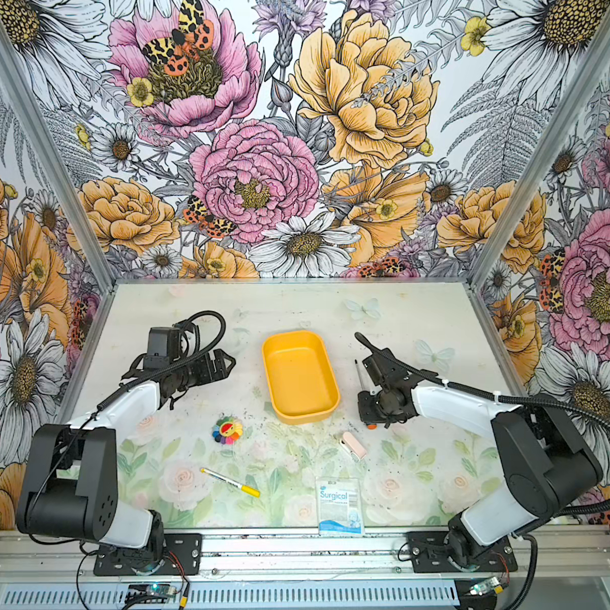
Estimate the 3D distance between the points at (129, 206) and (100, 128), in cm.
21.4
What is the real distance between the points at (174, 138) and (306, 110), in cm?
32.1
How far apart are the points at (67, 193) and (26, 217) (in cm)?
16.4
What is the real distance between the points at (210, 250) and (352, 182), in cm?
46.1
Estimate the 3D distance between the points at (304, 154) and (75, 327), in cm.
78.3
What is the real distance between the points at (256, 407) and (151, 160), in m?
0.674
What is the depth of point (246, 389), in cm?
99.3
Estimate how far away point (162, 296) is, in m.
1.208
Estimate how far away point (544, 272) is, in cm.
97.0
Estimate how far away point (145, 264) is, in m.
1.230
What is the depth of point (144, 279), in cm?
127.8
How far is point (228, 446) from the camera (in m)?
0.887
